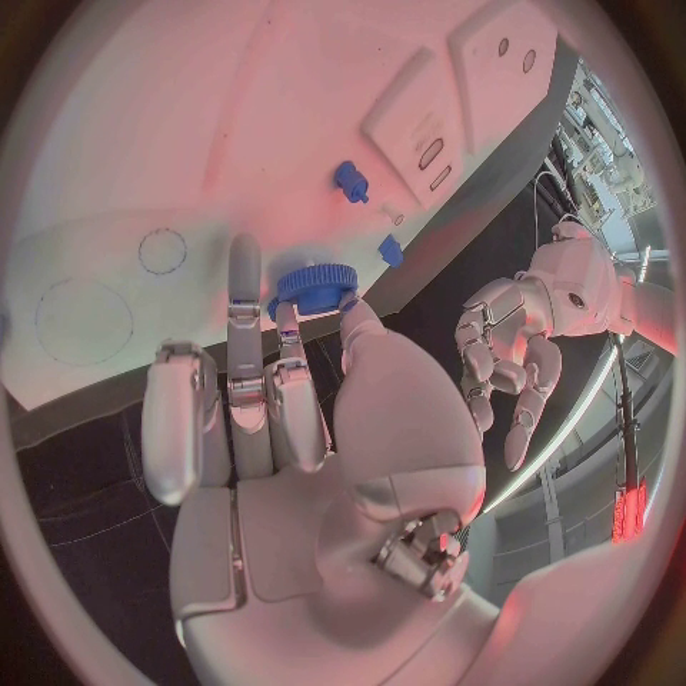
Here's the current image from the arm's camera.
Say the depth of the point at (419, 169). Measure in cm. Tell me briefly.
From the viewpoint of this photo, the point at (419, 169) is 10.9 centimeters away.

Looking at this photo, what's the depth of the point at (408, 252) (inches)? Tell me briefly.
The distance from the camera to the point at (408, 252) is 10.0 inches.

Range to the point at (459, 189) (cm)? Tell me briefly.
The z-distance from the camera to the point at (459, 189) is 17.6 centimeters.

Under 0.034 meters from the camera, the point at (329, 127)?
No.

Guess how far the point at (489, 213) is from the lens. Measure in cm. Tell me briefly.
The depth of the point at (489, 213) is 33.7 centimeters.

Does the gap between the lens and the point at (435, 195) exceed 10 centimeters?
Yes.

